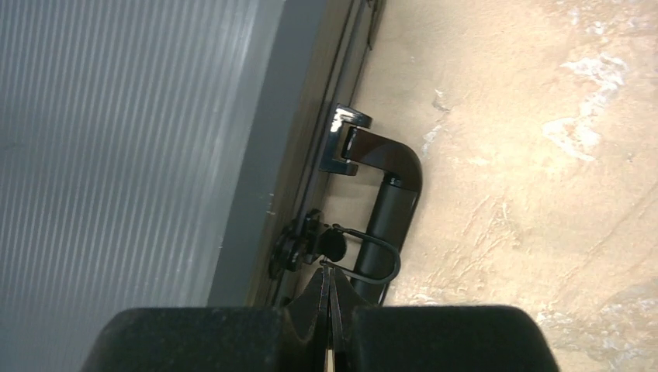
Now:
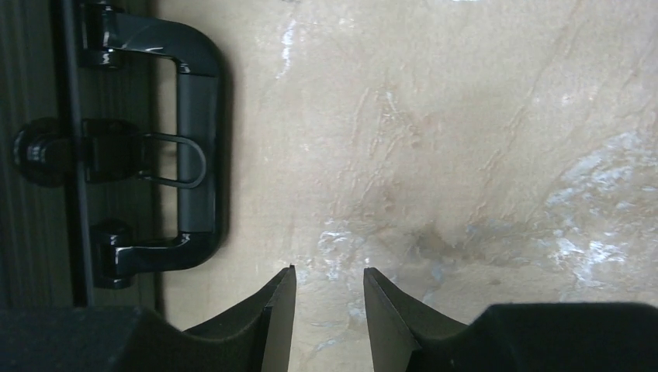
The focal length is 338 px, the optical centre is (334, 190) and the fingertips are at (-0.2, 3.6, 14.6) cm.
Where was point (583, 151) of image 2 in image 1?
[635, 282]
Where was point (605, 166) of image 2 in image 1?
[647, 295]
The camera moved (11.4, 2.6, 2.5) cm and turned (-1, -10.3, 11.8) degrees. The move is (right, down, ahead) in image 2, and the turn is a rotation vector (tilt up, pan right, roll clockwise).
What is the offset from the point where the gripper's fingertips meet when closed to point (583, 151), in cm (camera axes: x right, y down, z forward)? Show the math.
Match in image 1: (635, 282)
Lens distortion: small
With the camera's turn undone = (635, 282) rotated by (1, 10.3, -11.8) degrees = (781, 211)
Parallax in x = 781 − 583 = 198 px
Pixels from centre = 781 − 334 = 447 px
Depth = (focal length × move right − pixels from centre × move ahead) ÷ parallax = (338 × 11.4 − 447 × 2.5) ÷ 198 = (3853.2 − 1117.5) ÷ 198 = 2735.7 ÷ 198 = 13.8 cm
Right of the camera = (x − centre x) × depth ÷ focal length = (583 − 334) × 13.8 ÷ 338 = 10.2 cm
Down from the camera = (y − centre y) × depth ÷ focal length = (151 − 190) × 13.8 ÷ 338 = -1.6 cm
From the fingertips = (right, down, depth) − fingertips = (10.2, -1.6, 13.8) − (-0.2, 3.6, 14.6) = (10.4, -5.2, -0.8) cm
Between the fingers? no
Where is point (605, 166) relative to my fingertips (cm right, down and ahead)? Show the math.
Match in image 1: (647, 295)
Lens distortion: small
With the camera's turn undone = (647, 295) rotated by (1, 10.3, -11.8) degrees = (802, 224)
Parallax in x = 802 − 605 = 197 px
Pixels from centre = 802 − 334 = 468 px
Depth = (focal length × move right − pixels from centre × move ahead) ÷ parallax = (338 × 11.4 − 468 × 2.5) ÷ 197 = (3853.2 − 1170) ÷ 197 = 2683.2 ÷ 197 = 13.6 cm
Right of the camera ≈ 11.1 cm
Down from the camera ≈ -1.0 cm
From the fingertips = (right, down, depth) − fingertips = (11.1, -1.0, 13.6) − (-0.2, 3.6, 14.6) = (11.3, -4.6, -1.0) cm
Between the fingers? no
